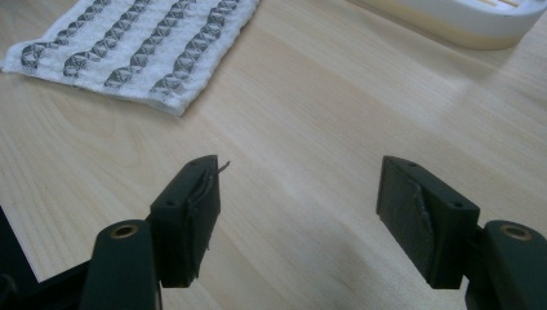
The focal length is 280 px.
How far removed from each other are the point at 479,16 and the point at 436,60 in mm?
34

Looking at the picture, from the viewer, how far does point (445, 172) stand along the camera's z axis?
0.470 feet

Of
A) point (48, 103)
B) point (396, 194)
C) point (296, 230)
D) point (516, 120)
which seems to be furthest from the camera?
point (48, 103)

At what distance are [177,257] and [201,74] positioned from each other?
0.133m

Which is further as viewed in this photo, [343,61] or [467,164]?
[343,61]

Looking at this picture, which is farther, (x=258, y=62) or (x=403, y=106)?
(x=258, y=62)

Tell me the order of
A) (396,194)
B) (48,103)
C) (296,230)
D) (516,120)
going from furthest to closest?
(48,103) → (516,120) → (296,230) → (396,194)

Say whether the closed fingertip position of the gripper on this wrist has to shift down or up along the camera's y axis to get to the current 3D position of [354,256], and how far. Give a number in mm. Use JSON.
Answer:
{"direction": "down", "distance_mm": 37}

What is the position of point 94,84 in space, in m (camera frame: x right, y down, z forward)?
(-0.112, -0.045, 0.176)

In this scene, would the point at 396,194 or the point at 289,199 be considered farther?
the point at 289,199

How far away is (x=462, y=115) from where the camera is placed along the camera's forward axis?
0.159 metres

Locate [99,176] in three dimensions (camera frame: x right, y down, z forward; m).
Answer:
(-0.094, 0.011, 0.152)

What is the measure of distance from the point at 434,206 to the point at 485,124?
0.118m

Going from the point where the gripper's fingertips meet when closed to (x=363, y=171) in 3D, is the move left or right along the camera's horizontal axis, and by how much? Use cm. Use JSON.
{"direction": "right", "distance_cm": 3.8}

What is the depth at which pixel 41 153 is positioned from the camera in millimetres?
161

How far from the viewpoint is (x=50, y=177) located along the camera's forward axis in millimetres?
153

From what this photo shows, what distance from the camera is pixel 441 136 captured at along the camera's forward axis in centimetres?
15.4

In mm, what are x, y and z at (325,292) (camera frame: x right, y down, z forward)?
(23, 58, 119)

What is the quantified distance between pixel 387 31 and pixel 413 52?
0.083 ft

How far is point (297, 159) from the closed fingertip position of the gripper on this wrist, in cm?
4.0

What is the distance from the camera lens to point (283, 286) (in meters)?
0.121

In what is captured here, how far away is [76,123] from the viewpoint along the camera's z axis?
0.560 ft

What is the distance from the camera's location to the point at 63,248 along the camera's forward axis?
13.4cm

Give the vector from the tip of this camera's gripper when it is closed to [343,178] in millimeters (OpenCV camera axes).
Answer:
(28, 4, 32)

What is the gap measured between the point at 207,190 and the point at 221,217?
0.061m

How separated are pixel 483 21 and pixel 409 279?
0.543 feet

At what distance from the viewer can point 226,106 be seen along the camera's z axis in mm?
171
